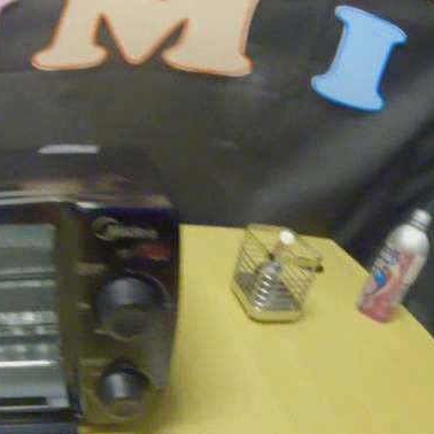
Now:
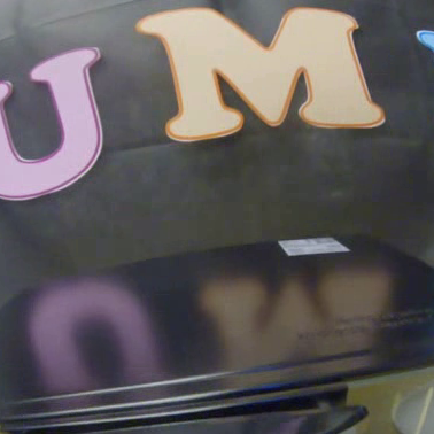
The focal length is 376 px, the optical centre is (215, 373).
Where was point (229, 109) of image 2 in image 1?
[96, 46]
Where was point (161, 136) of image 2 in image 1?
[28, 64]
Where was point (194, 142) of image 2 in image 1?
[54, 71]
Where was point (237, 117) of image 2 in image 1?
[101, 53]
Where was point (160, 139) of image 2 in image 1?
[26, 67]
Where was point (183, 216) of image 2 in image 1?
[22, 134]
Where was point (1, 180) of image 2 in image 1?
out of view
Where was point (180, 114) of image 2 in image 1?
[52, 47]
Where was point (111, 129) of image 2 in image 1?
out of view
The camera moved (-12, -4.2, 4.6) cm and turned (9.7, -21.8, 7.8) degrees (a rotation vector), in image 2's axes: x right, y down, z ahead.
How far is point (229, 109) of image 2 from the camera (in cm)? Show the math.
Same point in image 1: (96, 46)
Lens distortion: too large to triangulate
Depth ≈ 43.0 cm
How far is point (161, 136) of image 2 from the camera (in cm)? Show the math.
Same point in image 1: (28, 64)
Lens distortion: too large to triangulate
Depth ≈ 45.8 cm
